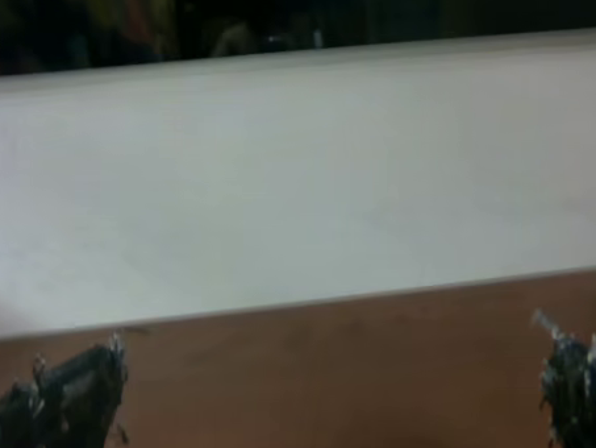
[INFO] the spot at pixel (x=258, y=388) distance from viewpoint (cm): 53.8
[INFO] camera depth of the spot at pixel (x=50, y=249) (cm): 65.0
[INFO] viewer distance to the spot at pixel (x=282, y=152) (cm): 60.9
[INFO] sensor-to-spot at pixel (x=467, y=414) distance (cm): 46.5
